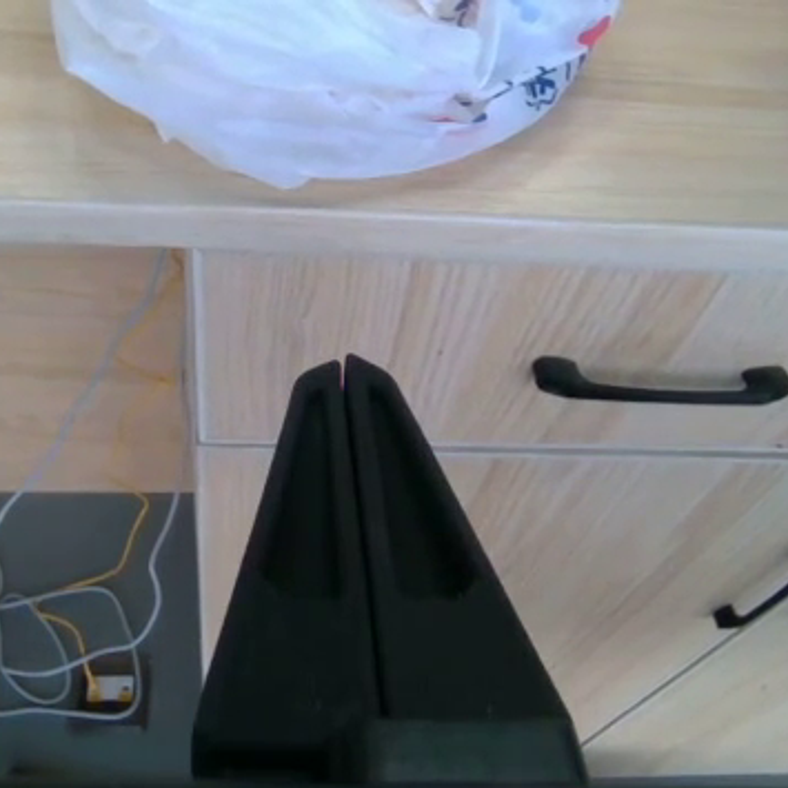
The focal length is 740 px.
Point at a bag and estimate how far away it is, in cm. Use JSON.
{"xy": [307, 89], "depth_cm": 25.7}
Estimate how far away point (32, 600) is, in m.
1.117
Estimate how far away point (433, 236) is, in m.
0.278
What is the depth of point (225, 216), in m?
0.266
